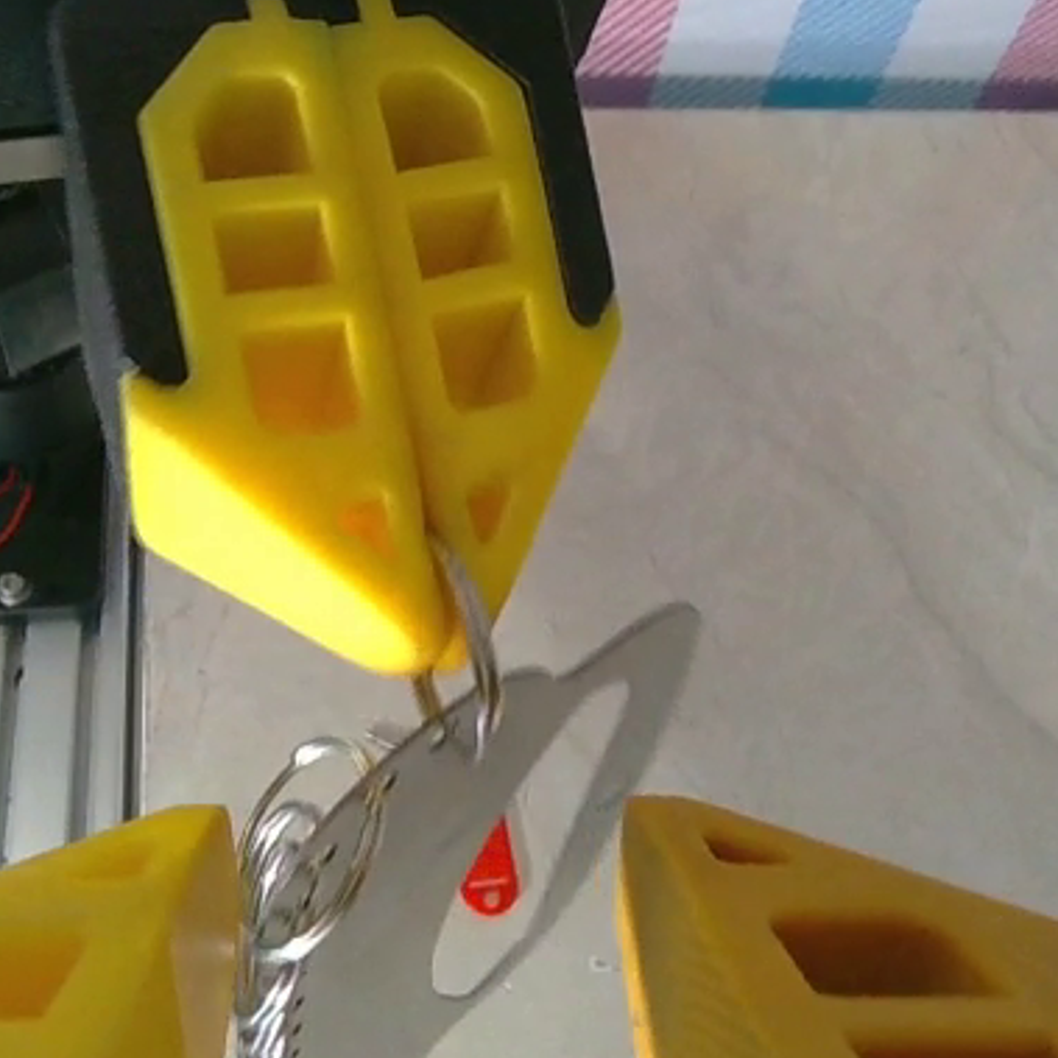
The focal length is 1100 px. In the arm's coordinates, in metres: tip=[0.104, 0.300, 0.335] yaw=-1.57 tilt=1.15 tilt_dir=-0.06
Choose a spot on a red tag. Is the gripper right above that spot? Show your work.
Red tag: pixel (492, 886)
Spot straight below the gripper: below the image
Error right in the image ≈ 0.068 m
Error up in the image ≈ 0.100 m
Image right, in the arm's axes = (cos(yaw), sin(yaw)) = (cos(-1.57), sin(-1.57)) = (0.001, -1.000)
Image up, in the arm's axes = (-sin(yaw), cos(yaw)) = (1.000, 0.001)
Move = error right × image right + error up × image up = 0.068 × (0.001, -1.000) + 0.100 × (1.000, 0.001) = (0.100, -0.068) m
New position = tip + move = (0.104, 0.300) + (0.100, -0.068) = (0.204, 0.232) m
Distance to move = √(0.100² + (-0.068)²) = 0.121 m
Lined up (within 0.02 m)? 0.121 ≥ 0.02, so no
